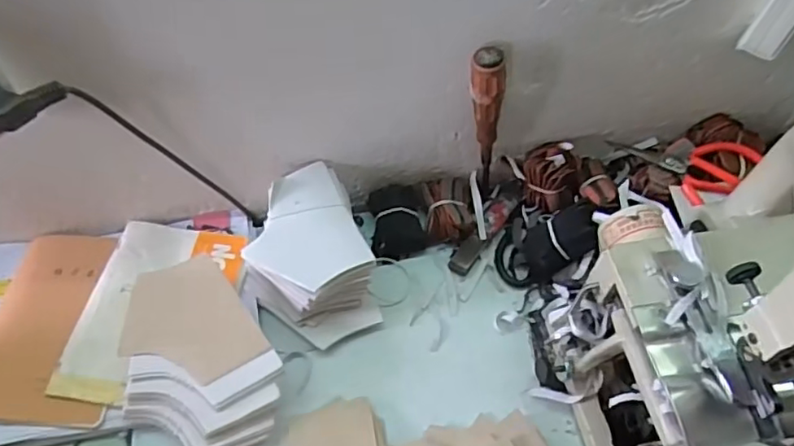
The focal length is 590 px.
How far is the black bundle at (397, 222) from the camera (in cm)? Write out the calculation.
Endpoints: (397, 184), (397, 260)
Actual span: about 8.6 cm
Span in the image = 260 - 184 = 76 px
Depth = focal length * actual span / span in the image = 590 * 8.6 / 76 = 66.8 cm
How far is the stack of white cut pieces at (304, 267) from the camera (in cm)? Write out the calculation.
Endpoints: (273, 181), (342, 339)
Actual span: about 17.7 cm
Span in the image = sqrt((342 - 273)^2 + (339 - 181)^2) = 172 px
Depth = focal length * actual span / span in the image = 590 * 17.7 / 172 = 60.7 cm
